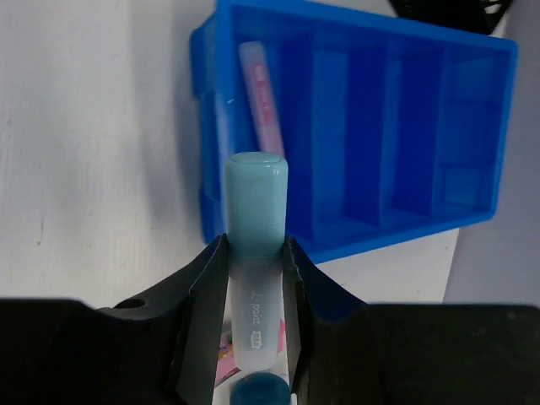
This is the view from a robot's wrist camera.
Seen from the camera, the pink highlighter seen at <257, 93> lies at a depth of 288 mm.
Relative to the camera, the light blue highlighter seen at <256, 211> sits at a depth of 128 mm.
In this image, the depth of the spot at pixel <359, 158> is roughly 347 mm.
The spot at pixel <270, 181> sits 124 mm from the camera.
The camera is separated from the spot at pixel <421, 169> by 368 mm.
